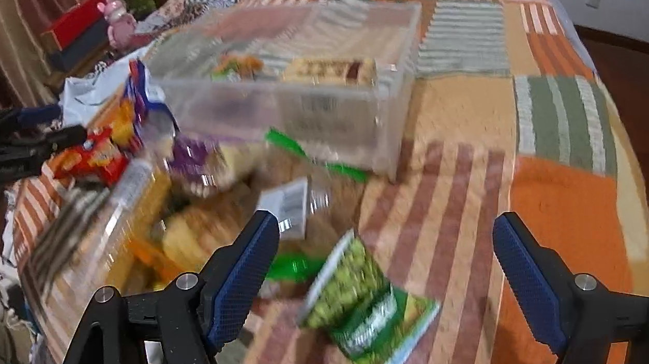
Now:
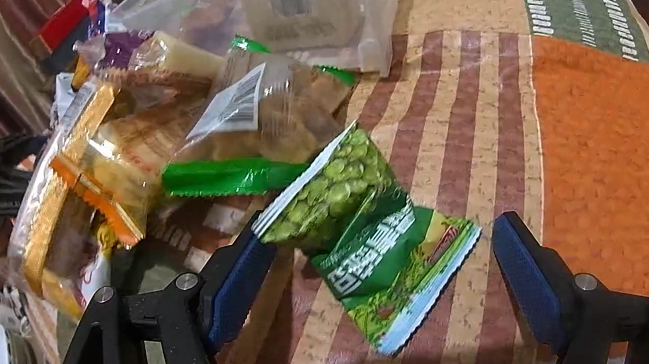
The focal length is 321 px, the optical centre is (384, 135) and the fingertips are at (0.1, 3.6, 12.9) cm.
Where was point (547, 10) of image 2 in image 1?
[534, 127]
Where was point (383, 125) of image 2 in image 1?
[389, 226]
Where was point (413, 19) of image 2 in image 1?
[420, 125]
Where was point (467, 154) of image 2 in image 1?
[450, 258]
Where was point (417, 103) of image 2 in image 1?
[416, 208]
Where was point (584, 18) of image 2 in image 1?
[565, 136]
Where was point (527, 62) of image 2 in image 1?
[508, 178]
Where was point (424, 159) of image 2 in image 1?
[418, 259]
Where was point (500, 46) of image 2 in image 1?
[489, 161]
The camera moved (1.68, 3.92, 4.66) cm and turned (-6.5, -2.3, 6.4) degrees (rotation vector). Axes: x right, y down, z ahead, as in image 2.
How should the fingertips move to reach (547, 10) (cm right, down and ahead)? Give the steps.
Same point in image 1: (534, 127)
Lens distortion: too large to triangulate
Depth ≈ 19.2 cm
Right of the camera ≈ 11.5 cm
Down from the camera ≈ -8.9 cm
From the fingertips = (right, down, depth) - fingertips = (11.5, -8.9, 19.2) - (0.1, 3.6, 12.9) = (11.4, -12.5, 6.3) cm
Would closing now pinch that exact spot? no
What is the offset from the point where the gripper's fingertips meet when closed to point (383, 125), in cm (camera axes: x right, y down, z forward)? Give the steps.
Same point in image 1: (389, 226)
Lens distortion: small
Corrected for the turn = (389, 226) rotated by (6.5, 2.3, -6.4) degrees = (409, 186)
Disparity in y = 186 - 125 = 61 px
Pixels from centre = 186 - 135 = 51 px
Depth = (focal length * move down - pixels from centre * move ahead) / disparity = (321 * 3.92 - 51 * 4.66) / 61 = (1258.32 - 237.66) / 61 = 1020.66 / 61 = 16.7 cm
Right of the camera = (x - centre x) * depth / focal length = (383 - 384) * 16.7 / 321 = -0.1 cm
Down from the camera = (y - centre y) * depth / focal length = (125 - 135) * 16.7 / 321 = -0.5 cm
From the fingertips = (right, down, depth) - fingertips = (-0.1, -0.5, 16.7) - (0.1, 3.6, 12.9) = (-0.2, -4.1, 3.8) cm
Would closing now pinch that exact spot? no
